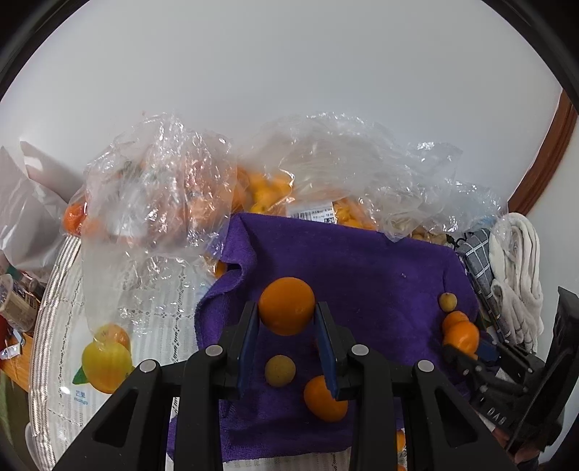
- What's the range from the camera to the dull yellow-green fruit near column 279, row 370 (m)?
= 0.146
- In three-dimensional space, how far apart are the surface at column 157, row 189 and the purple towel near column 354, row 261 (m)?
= 0.227
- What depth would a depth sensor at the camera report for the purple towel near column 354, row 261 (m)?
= 0.253
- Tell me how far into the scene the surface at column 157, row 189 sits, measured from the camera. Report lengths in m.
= 0.180
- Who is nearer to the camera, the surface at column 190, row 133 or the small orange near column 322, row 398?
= small orange near column 322, row 398
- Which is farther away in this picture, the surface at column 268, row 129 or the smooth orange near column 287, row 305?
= surface at column 268, row 129
